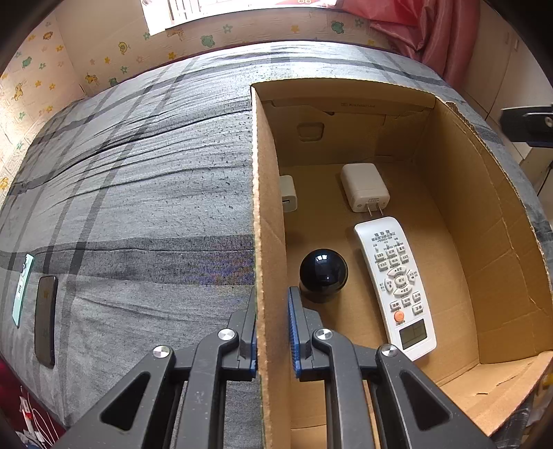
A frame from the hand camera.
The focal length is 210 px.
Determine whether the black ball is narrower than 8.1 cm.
yes

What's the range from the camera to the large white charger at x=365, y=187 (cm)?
around 19.8 cm

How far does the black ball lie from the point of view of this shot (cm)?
around 15.0 cm

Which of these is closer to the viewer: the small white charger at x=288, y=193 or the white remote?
the white remote

